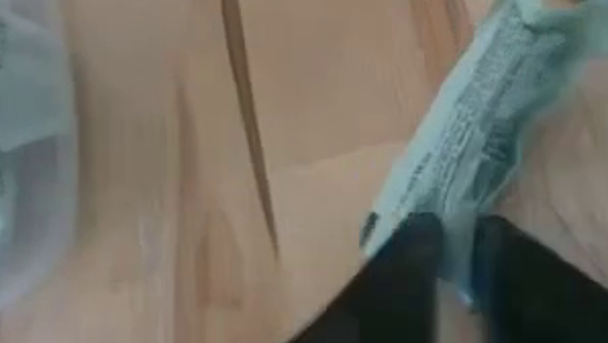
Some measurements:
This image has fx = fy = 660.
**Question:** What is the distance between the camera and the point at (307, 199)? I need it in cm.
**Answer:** Around 11.9 cm.

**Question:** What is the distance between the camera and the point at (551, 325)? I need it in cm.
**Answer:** Around 6.7 cm.

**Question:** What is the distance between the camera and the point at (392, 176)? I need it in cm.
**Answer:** Around 11.3 cm.

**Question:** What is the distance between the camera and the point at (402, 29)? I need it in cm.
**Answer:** Around 12.1 cm.

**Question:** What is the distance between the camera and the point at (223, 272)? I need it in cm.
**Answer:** Around 12.1 cm.

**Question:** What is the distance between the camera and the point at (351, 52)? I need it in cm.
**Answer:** Around 12.4 cm.

